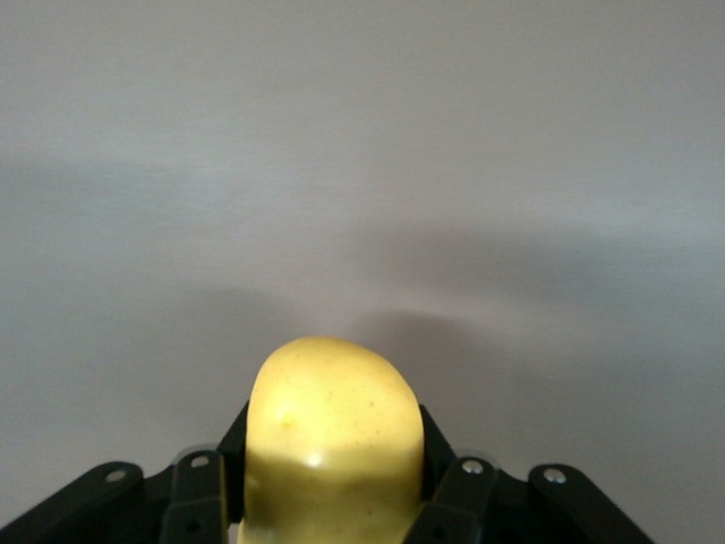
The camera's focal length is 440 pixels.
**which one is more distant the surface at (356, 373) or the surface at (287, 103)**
surface at (287, 103)

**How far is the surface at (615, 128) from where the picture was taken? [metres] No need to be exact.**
0.20

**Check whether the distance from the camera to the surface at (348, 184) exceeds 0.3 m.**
No.

